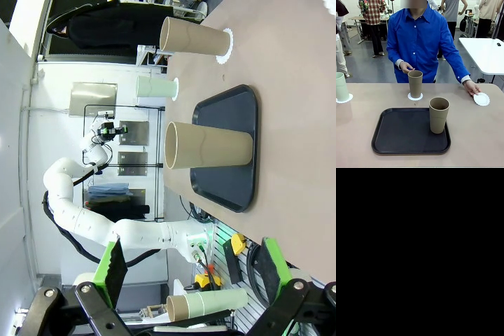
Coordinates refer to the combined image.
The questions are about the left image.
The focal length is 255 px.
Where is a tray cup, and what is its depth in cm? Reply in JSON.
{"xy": [206, 147], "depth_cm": 43.9}
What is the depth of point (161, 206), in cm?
449.7
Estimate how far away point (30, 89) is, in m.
3.743
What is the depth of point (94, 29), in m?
2.047
